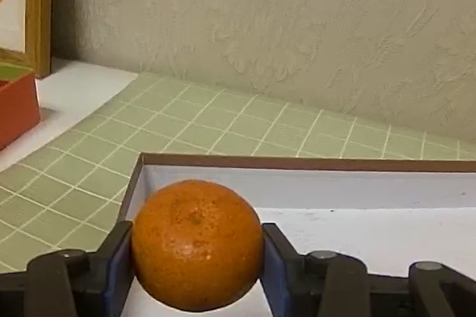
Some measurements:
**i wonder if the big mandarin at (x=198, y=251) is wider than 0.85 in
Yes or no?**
yes

